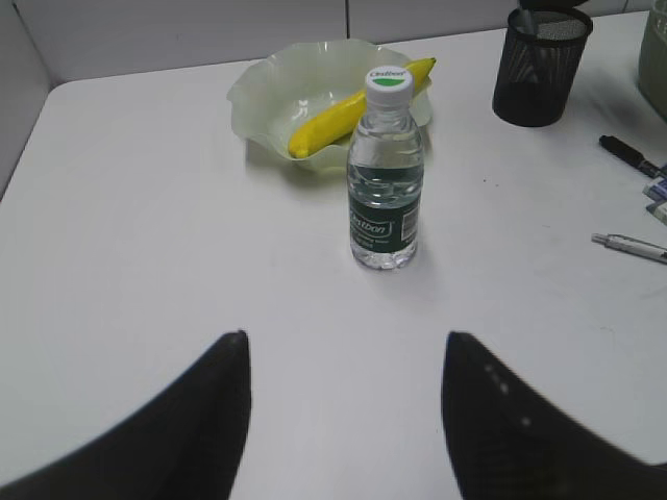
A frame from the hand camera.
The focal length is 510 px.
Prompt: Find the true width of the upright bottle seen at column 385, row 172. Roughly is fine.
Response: About 0.06 metres.

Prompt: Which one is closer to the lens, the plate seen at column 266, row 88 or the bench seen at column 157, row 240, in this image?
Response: The bench.

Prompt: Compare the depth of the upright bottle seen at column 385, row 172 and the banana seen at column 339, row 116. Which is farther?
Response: The banana.

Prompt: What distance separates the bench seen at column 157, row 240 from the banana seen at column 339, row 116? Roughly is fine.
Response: About 0.22 metres.

